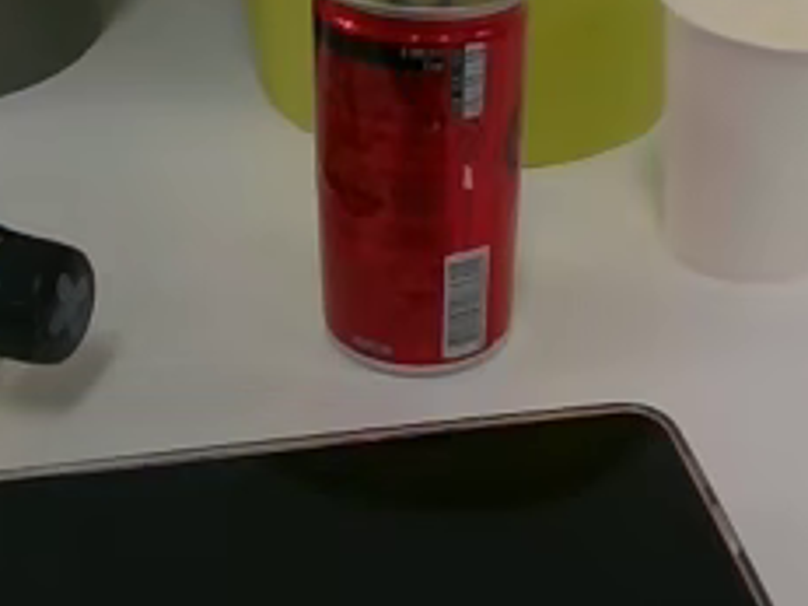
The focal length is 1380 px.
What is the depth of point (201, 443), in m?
0.34
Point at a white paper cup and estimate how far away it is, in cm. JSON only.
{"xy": [767, 92], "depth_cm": 38.3}
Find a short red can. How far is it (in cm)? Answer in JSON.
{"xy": [417, 71], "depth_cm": 32.0}
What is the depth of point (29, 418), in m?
0.34
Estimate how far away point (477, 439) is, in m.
0.30
